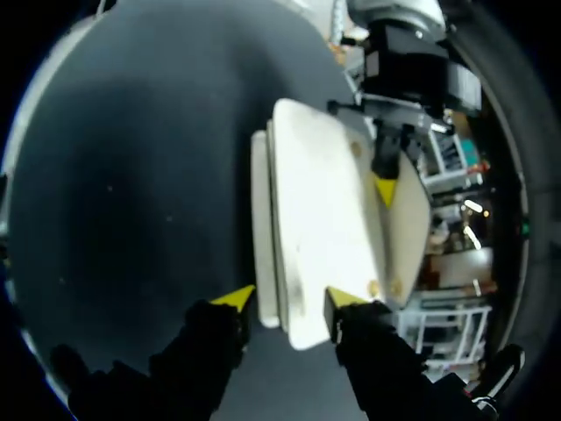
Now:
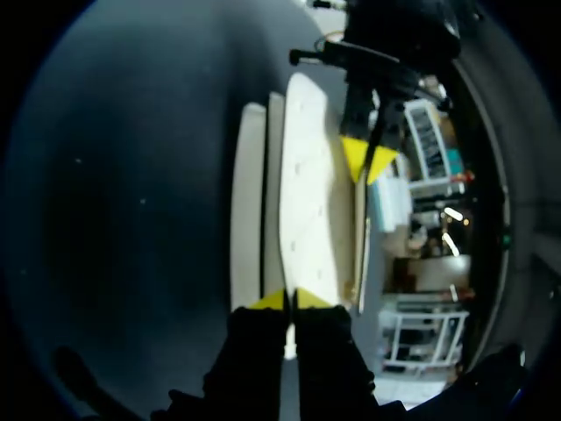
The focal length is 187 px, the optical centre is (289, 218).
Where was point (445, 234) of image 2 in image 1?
[467, 227]
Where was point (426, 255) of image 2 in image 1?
[448, 251]
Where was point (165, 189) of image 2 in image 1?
[186, 208]
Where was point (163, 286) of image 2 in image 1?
[188, 287]
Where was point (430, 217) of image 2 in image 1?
[451, 211]
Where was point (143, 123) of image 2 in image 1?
[161, 152]
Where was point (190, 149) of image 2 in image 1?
[205, 171]
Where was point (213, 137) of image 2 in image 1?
[224, 158]
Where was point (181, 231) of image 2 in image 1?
[202, 242]
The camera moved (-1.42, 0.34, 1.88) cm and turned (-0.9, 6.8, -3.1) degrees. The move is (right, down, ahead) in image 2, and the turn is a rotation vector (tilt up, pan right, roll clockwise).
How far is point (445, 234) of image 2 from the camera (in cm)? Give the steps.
In image 1: (467, 227)
Lens distortion: too large to triangulate
Estimated depth ≈ 259.5 cm
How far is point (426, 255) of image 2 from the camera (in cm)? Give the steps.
In image 1: (448, 251)
Lens distortion: too large to triangulate
Estimated depth ≈ 288.6 cm
